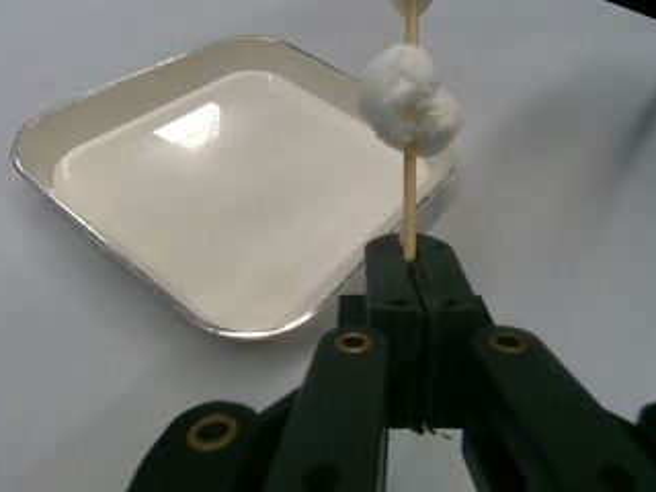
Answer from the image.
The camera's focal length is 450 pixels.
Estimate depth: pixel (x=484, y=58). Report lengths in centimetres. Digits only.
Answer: 31
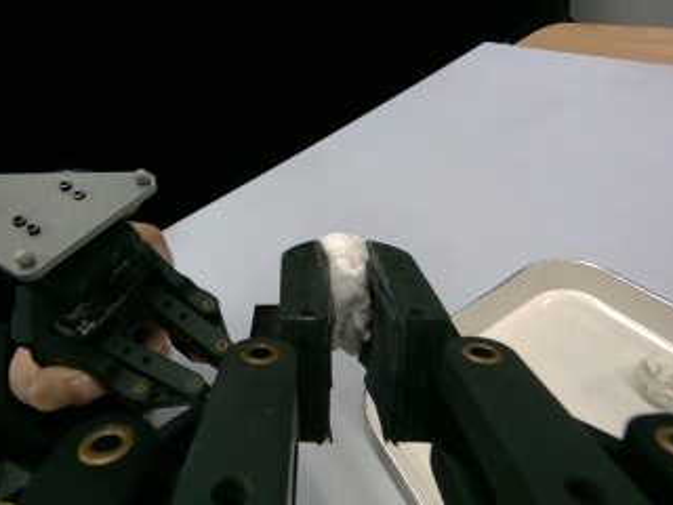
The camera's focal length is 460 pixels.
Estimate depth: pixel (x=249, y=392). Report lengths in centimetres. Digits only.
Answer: 6
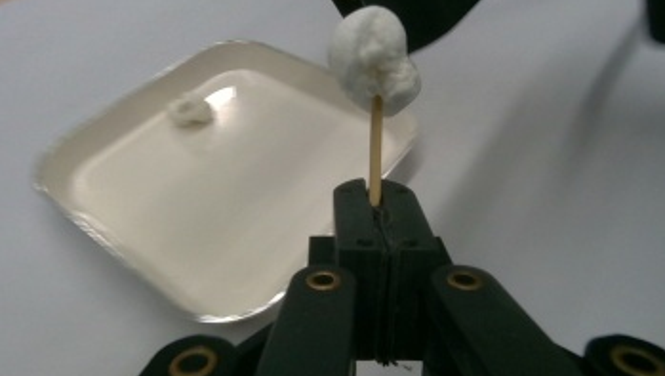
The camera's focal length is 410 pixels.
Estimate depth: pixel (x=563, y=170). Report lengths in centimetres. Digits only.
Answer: 21
